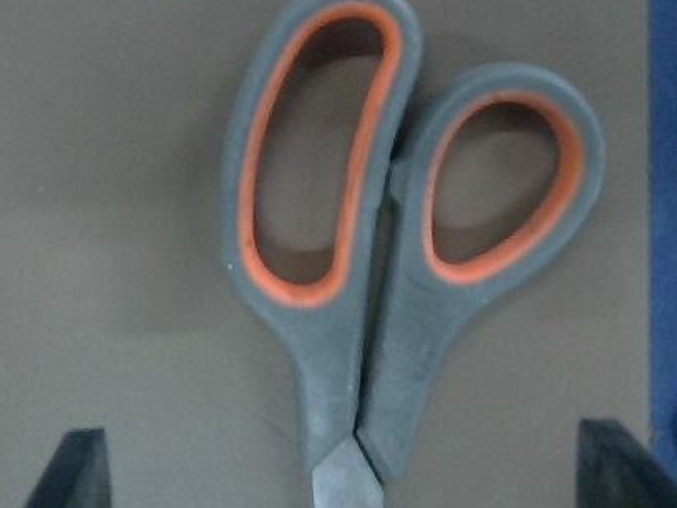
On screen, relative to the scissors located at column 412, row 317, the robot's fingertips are lower.
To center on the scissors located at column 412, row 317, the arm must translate right.
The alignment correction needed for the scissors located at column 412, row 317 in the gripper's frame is 0.6 inches to the right and 1.0 inches up.
